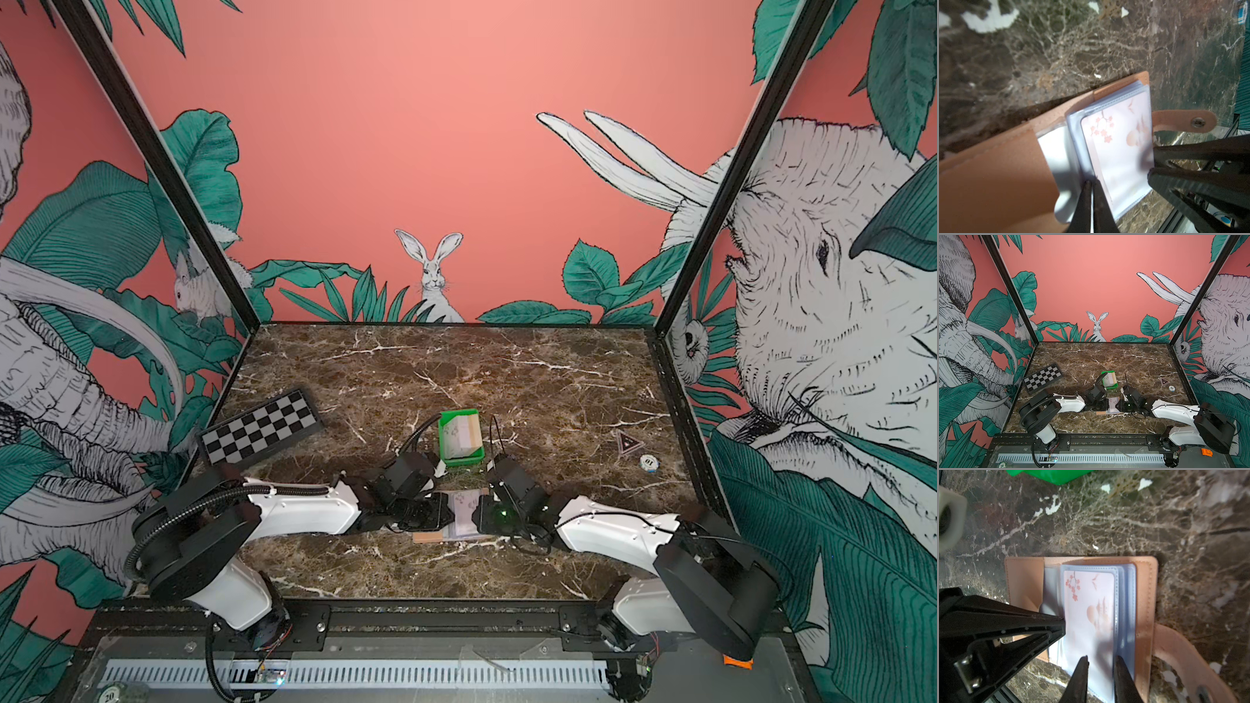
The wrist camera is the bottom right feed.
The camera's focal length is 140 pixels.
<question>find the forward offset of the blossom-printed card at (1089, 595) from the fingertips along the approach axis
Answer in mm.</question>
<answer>25 millimeters.</answer>
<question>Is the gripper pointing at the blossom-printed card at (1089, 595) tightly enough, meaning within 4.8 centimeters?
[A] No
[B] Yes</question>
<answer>B</answer>
